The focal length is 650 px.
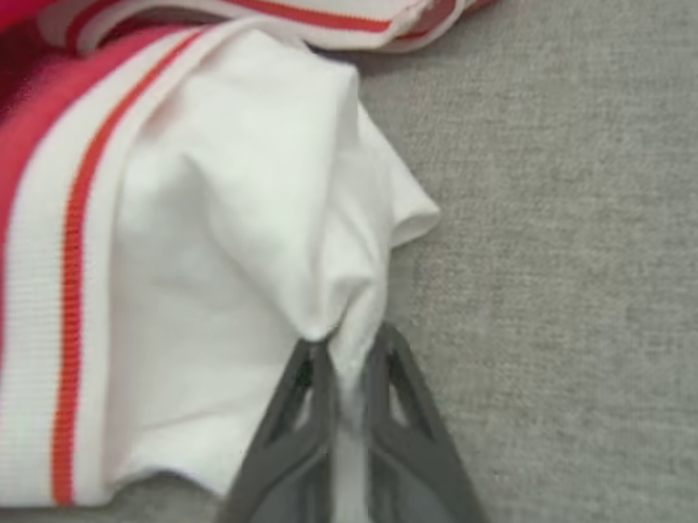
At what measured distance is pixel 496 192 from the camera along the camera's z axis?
0.125 m

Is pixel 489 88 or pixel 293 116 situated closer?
pixel 293 116

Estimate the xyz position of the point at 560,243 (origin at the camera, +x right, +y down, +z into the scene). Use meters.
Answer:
(0.036, -0.003, 0.113)

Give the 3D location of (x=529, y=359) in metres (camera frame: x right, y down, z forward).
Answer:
(0.028, 0.015, 0.101)

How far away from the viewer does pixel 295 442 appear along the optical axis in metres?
0.076

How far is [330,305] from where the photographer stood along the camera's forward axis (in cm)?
9.1

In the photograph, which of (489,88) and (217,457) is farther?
(489,88)

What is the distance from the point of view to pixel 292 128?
0.326 feet

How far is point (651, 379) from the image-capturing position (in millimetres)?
94

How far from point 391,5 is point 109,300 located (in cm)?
9.5

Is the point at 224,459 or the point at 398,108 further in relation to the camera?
the point at 398,108

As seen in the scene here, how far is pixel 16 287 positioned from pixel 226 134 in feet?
0.126

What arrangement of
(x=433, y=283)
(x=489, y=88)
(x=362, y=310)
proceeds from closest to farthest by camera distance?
(x=362, y=310)
(x=433, y=283)
(x=489, y=88)

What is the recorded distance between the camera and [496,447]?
9.3 cm

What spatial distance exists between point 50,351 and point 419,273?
6.2cm

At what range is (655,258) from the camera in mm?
107

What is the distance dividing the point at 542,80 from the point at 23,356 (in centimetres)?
11.5

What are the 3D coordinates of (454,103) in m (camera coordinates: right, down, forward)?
(0.023, -0.034, 0.144)

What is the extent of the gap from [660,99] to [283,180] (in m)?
0.083

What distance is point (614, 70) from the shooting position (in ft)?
0.460

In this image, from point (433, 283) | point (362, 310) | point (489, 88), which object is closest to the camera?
point (362, 310)

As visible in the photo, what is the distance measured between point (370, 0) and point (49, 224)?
0.296 feet

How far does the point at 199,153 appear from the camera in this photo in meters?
0.094
